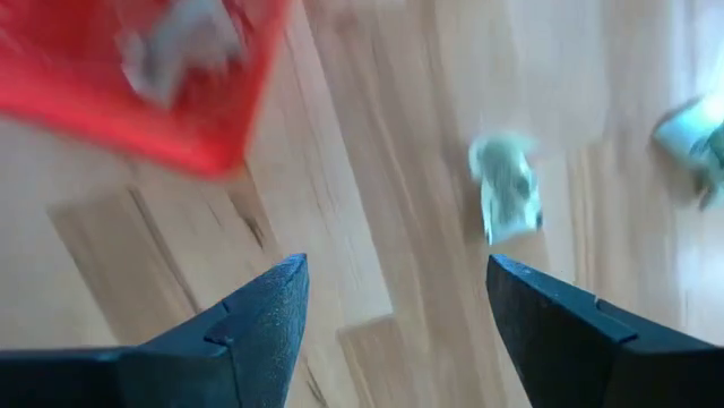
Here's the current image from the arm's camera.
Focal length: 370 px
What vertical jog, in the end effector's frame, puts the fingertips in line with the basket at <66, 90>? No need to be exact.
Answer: Up: 5 centimeters.
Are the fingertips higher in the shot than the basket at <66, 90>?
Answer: No.
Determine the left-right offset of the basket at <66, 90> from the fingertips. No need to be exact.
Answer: Left: 11 centimeters.
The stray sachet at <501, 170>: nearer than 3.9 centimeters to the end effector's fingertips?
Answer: No.
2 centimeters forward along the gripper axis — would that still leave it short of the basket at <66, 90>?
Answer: Yes.
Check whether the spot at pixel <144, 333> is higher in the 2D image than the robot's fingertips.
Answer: No.
